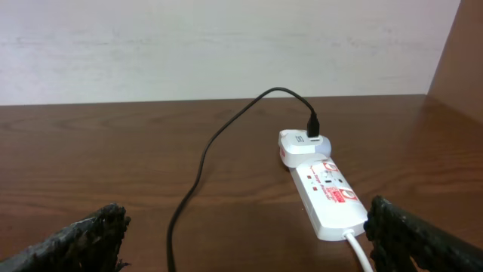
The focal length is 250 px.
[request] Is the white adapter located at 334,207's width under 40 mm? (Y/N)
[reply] N.
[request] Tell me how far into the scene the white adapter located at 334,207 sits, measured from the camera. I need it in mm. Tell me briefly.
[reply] Roughly 283 mm.
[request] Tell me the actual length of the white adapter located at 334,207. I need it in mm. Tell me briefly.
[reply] 151 mm, roughly.
